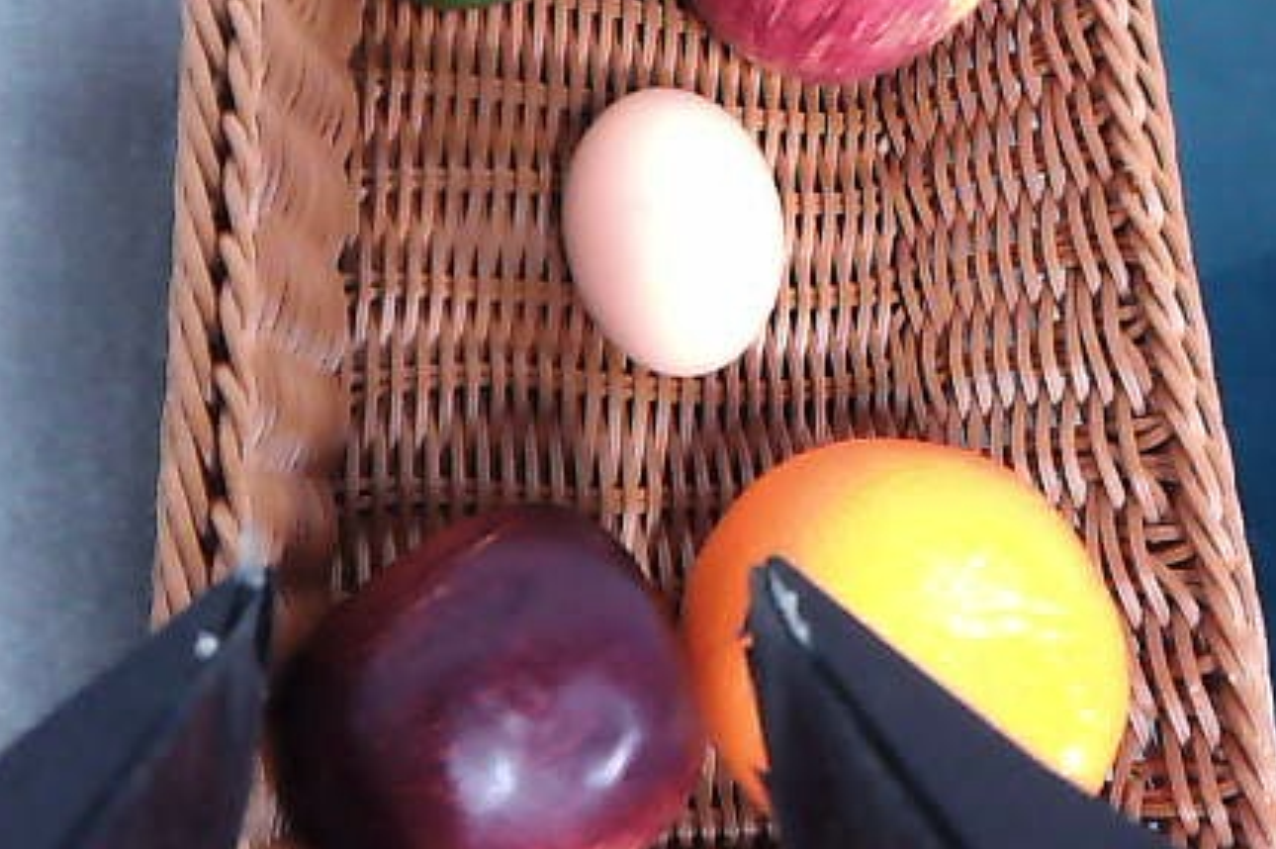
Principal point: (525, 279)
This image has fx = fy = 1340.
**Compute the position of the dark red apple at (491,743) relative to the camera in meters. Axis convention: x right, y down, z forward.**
(-0.005, 0.069, 0.200)

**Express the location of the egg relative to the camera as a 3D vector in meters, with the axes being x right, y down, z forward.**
(0.029, -0.014, 0.258)

